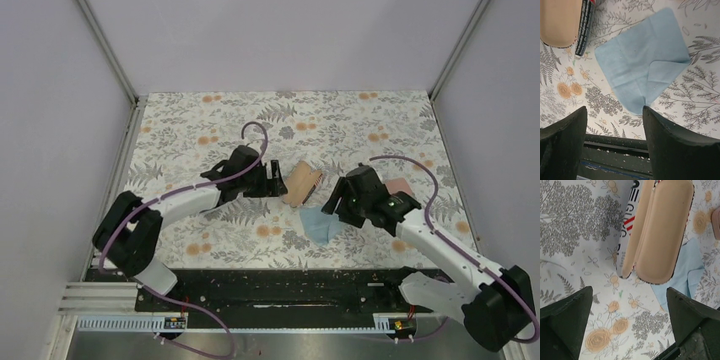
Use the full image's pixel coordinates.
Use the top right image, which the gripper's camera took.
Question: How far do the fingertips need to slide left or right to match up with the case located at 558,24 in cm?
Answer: Left: 8.7 cm

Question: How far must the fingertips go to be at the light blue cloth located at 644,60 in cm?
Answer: About 10.8 cm

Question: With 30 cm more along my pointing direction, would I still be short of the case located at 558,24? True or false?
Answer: False

